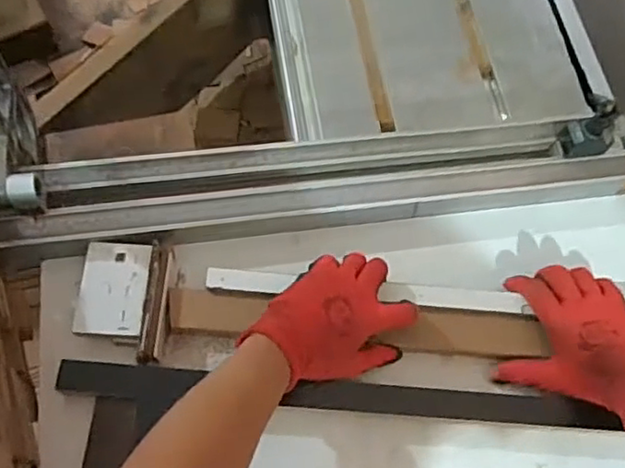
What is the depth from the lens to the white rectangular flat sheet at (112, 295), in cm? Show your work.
Edges: (118, 243), (105, 335)
Actual span across the view ~ 9.3 cm
Span in pixels = sqrt((118 - 105)**2 + (335 - 243)**2) = 93 px
Focal length ~ 620 px
Distance = focal length * actual span / span in pixels = 620 * 9.3 / 93 = 62.0 cm
